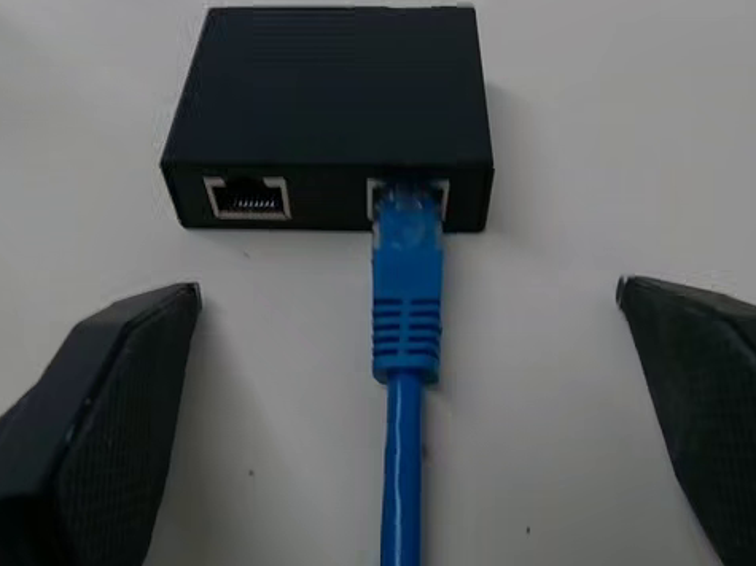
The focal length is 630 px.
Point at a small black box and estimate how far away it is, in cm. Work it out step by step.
Pixel: (314, 105)
Edge pixels: (175, 119), (487, 119)
Size in the image = 487 − 175 = 312 px
True size ≈ 5.7 cm
Distance = focal length × true size ÷ size in the image = 630 × 5.7 ÷ 312 = 11.5 cm
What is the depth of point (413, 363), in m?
0.098
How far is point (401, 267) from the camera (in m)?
0.106
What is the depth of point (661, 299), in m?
0.087
